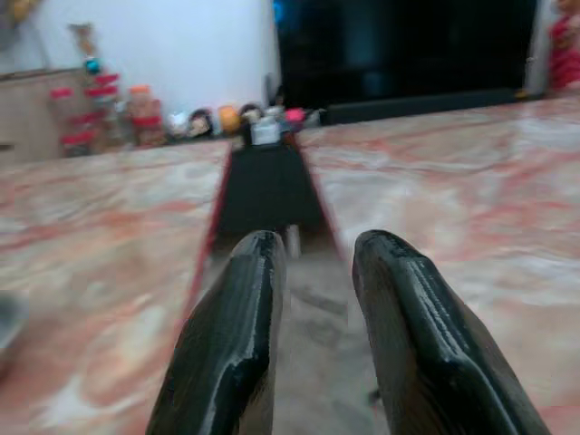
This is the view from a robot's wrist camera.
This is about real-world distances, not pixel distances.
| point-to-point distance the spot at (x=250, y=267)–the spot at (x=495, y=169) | 54.7 cm |
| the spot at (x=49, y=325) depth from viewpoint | 31.7 cm |
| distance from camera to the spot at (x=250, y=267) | 7.4 cm |
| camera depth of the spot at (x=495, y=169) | 52.4 cm |
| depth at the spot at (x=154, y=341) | 28.9 cm |
